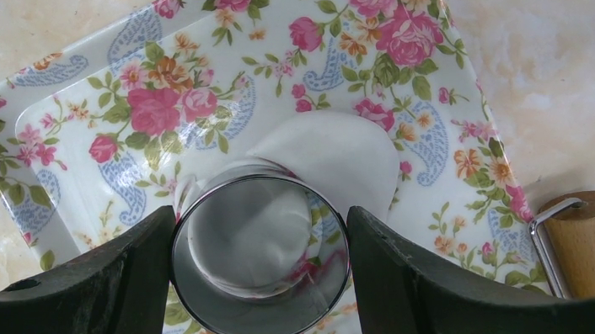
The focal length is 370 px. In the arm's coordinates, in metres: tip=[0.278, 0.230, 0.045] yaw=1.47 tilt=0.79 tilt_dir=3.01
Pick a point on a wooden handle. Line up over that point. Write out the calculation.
Wooden handle: at (590, 229)
Spot straight below the gripper: (263, 209)
Offset right in the image ≈ 0.141 m
Offset up in the image ≈ -0.006 m
Image right, in the arm's axes = (cos(yaw), sin(yaw)) = (cos(1.47), sin(1.47)) = (0.101, 0.995)
Image up, in the arm's axes = (-sin(yaw), cos(yaw)) = (-0.995, 0.101)
Move = offset right × image right + offset up × image up = 0.141 × (0.101, 0.995) + (-0.006) × (-0.995, 0.101) = (0.020, 0.140) m
Goal = tip + move = (0.278, 0.230) + (0.020, 0.140) = (0.298, 0.370) m
Length of the move = √(0.020² + 0.140²) = 0.141 m
Lined up before moving (within 0.02 m)? 0.141 ≥ 0.02, so no
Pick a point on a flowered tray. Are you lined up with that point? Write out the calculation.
Flowered tray: at (282, 39)
Spot straight below the gripper: (263, 209)
Offset right in the image ≈ 0.008 m
Offset up in the image ≈ 0.077 m
Image right, in the arm's axes = (cos(yaw), sin(yaw)) = (cos(1.47), sin(1.47)) = (0.101, 0.995)
Image up, in the arm's axes = (-sin(yaw), cos(yaw)) = (-0.995, 0.101)
Move = offset right × image right + offset up × image up = 0.008 × (0.101, 0.995) + 0.077 × (-0.995, 0.101) = (-0.076, 0.016) m
Goal = tip + move = (0.278, 0.230) + (-0.076, 0.016) = (0.202, 0.246) m
Length of the move = √((-0.076)² + 0.016²) = 0.078 m
Lined up (within 0.02 m)? 0.078 ≥ 0.02, so no
